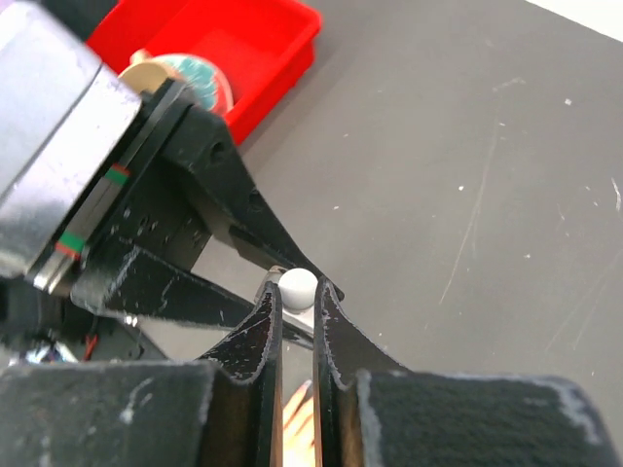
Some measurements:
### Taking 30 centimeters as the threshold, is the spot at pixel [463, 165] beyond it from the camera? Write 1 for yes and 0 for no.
1

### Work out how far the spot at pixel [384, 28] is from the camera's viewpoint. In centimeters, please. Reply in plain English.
The spot at pixel [384, 28] appears at a camera distance of 57.1 centimeters.

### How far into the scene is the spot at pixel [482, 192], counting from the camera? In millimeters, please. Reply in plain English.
From the viewpoint of this photo, the spot at pixel [482, 192] is 480 millimeters away.

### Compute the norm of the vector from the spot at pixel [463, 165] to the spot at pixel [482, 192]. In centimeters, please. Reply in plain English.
The direct distance between the spot at pixel [463, 165] and the spot at pixel [482, 192] works out to 4.2 centimeters.

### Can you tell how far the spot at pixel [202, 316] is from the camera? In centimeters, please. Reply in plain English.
The depth of the spot at pixel [202, 316] is 14.6 centimeters.

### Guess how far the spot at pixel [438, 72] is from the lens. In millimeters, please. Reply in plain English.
The spot at pixel [438, 72] is at a depth of 537 millimeters.

